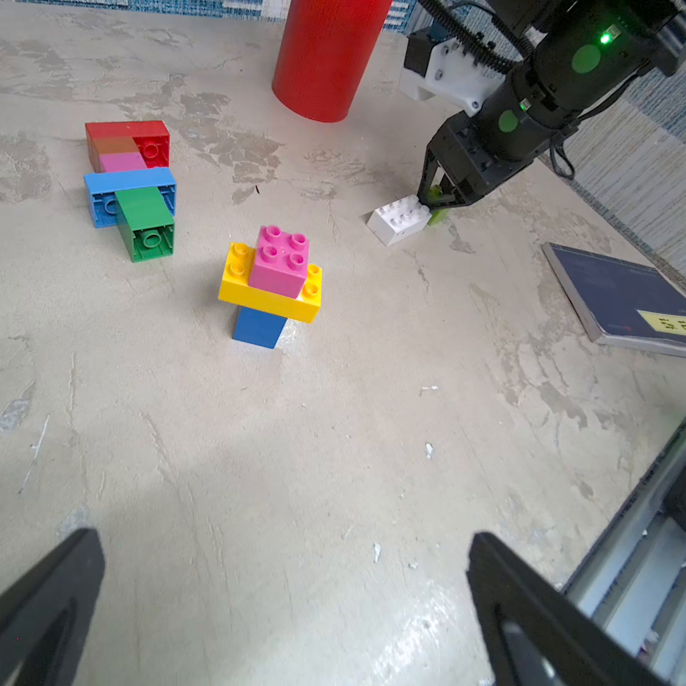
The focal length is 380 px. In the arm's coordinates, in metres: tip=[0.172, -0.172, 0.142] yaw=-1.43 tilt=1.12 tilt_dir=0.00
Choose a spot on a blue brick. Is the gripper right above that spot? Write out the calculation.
Blue brick: at (259, 327)
Where the gripper would land: (221, 592)
Offset right in the image ≈ 0.008 m
Offset up in the image ≈ 0.141 m
Image right, in the arm's axes = (cos(yaw), sin(yaw)) = (cos(-1.43), sin(-1.43)) = (0.140, -0.990)
Image up, in the arm's axes = (-sin(yaw), cos(yaw)) = (0.990, 0.140)
Move = offset right * image right + offset up * image up = 0.008 * (0.140, -0.990) + 0.141 * (0.990, 0.140) = (0.141, 0.012) m
New position = tip + move = (0.172, -0.172) + (0.141, 0.012) = (0.313, -0.160) m
Distance to move = sqrt(0.141^2 + 0.012^2) = 0.142 m
Lined up (within 0.02 m)? 0.142 >= 0.02, so no
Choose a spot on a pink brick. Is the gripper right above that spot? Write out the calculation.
Pink brick: at (278, 275)
Where the gripper would land: (221, 592)
Offset right in the image ≈ 0.008 m
Offset up in the image ≈ 0.137 m
Image right, in the arm's axes = (cos(yaw), sin(yaw)) = (cos(-1.43), sin(-1.43)) = (0.140, -0.990)
Image up, in the arm's axes = (-sin(yaw), cos(yaw)) = (0.990, 0.140)
Move = offset right * image right + offset up * image up = 0.008 * (0.140, -0.990) + 0.137 * (0.990, 0.140) = (0.137, 0.011) m
New position = tip + move = (0.172, -0.172) + (0.137, 0.011) = (0.309, -0.161) m
Distance to move = sqrt(0.137^2 + 0.011^2) = 0.137 m
Lined up (within 0.02 m)? 0.137 >= 0.02, so no
